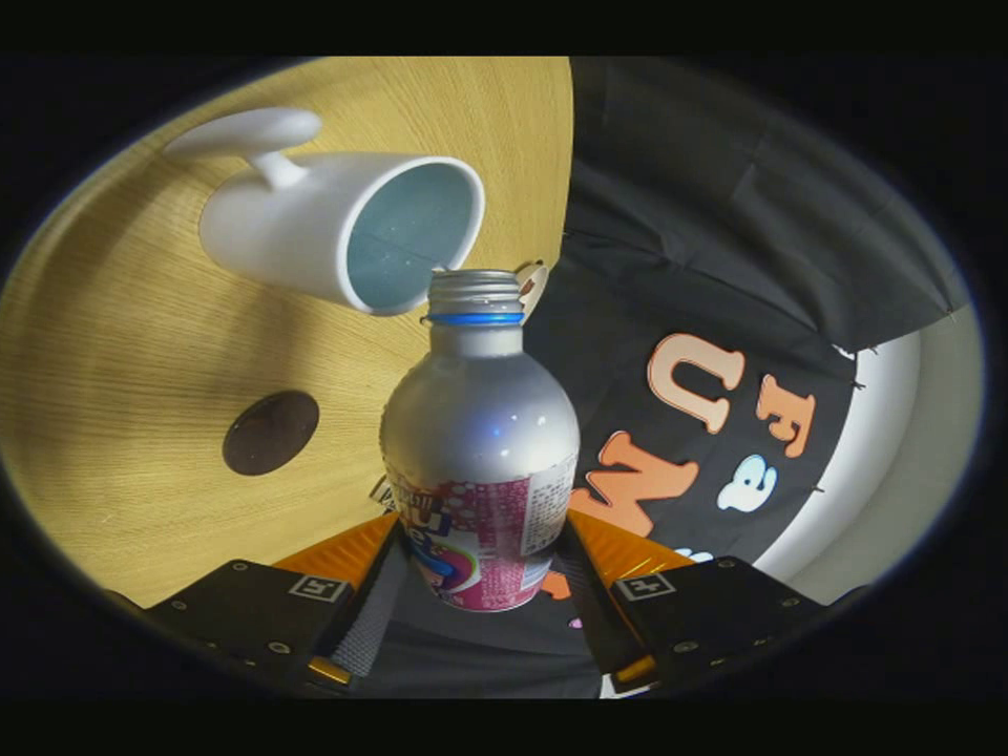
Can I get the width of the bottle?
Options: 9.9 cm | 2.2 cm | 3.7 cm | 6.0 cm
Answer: 6.0 cm
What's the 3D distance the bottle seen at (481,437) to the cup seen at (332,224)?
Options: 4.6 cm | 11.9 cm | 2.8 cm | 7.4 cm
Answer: 7.4 cm
